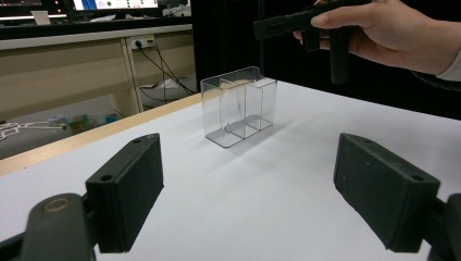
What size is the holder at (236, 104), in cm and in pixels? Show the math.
True size ≈ 12.5 cm
Edge pixels: (238, 70), (241, 141)
Size in the image = √((241 − 238)² + (141 − 70)²) = 71 px
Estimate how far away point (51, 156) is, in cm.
39.8
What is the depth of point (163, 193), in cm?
29.5
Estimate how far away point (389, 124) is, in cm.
45.2
